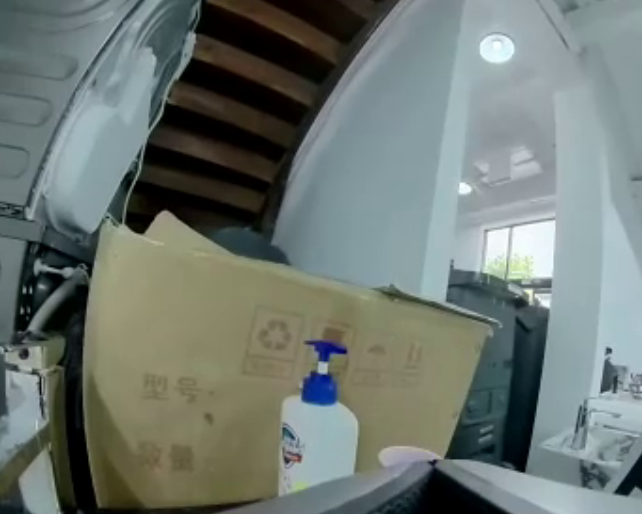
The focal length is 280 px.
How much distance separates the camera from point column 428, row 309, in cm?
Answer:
about 36.0 cm
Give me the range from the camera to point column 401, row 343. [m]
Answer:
about 0.346 m
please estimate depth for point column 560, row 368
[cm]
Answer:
about 87.5 cm
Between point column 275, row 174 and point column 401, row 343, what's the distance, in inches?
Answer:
about 72.0 in
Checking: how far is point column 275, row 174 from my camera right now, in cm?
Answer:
about 200.2 cm
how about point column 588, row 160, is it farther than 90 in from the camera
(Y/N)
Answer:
N
